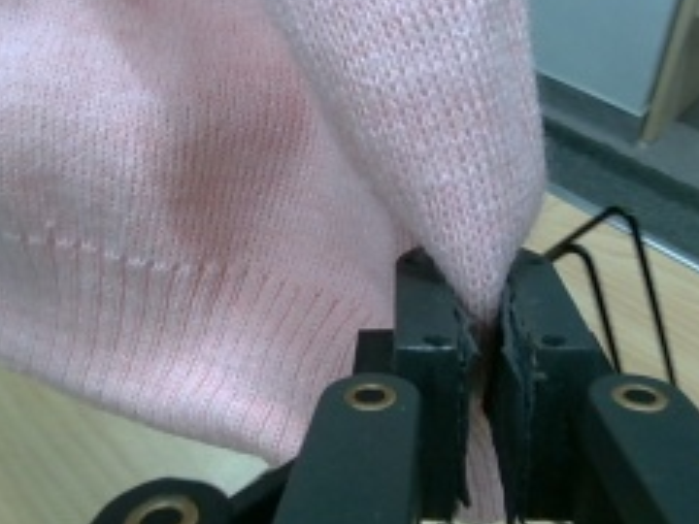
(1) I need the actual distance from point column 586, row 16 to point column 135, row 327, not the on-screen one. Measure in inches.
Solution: Somewhere around 56.9 inches.
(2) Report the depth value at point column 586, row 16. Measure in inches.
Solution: About 53.1 inches from the camera.
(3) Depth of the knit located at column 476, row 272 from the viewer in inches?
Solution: It's about 3.6 inches away.
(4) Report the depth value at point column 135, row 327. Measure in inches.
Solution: I'd say 5.8 inches.
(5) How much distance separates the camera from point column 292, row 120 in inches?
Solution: Roughly 4.9 inches from the viewpoint.
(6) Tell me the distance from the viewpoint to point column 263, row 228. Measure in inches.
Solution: Roughly 5.4 inches from the viewpoint.
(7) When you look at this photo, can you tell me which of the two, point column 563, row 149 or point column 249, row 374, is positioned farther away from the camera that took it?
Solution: Point column 563, row 149 is farther.
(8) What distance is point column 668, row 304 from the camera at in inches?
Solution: 15.5 inches or so.
